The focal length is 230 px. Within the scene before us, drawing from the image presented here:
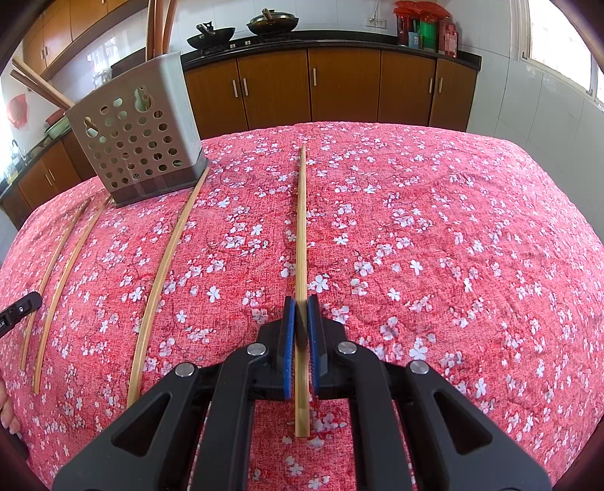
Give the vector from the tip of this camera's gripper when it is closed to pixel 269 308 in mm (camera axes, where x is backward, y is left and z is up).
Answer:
(-2, 20, 0)

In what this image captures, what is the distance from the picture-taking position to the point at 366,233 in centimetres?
16.4

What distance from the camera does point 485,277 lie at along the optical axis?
0.129 metres

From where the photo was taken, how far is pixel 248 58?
36.17 inches

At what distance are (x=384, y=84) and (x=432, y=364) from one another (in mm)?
1466

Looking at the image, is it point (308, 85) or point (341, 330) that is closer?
point (341, 330)

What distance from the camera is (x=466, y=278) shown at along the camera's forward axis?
5.14 inches

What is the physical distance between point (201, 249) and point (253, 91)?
4.161ft

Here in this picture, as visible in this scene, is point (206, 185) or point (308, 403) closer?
point (308, 403)

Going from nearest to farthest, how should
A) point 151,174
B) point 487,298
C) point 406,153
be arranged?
1. point 487,298
2. point 151,174
3. point 406,153

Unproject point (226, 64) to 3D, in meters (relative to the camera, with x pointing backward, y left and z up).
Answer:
(-0.927, 0.406, 0.974)

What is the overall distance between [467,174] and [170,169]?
33.3 cm

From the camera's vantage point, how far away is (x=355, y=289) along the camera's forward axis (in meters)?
0.134

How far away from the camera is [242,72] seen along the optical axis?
0.980m

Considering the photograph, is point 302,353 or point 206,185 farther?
point 206,185

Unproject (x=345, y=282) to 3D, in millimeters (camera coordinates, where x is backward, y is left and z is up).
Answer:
(-138, -27, -22)

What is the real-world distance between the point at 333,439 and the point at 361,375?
53mm

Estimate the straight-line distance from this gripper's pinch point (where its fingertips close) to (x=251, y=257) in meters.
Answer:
0.053

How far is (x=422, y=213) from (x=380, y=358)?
125 mm

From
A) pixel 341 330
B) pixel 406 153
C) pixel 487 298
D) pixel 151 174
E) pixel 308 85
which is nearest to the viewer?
pixel 341 330

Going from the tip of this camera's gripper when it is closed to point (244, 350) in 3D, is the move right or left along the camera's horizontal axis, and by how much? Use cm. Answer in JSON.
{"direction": "left", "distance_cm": 2.2}

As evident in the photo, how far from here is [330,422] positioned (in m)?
0.087

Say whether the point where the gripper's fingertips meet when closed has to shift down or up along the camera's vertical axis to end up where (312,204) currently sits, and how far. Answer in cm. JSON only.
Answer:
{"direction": "up", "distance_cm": 7.0}

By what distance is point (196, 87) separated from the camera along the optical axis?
39.12 inches

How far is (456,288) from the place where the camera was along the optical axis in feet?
0.415

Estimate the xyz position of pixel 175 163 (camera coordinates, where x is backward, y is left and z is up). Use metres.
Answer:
(-0.206, 0.131, 0.085)

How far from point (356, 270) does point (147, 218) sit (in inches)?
7.88
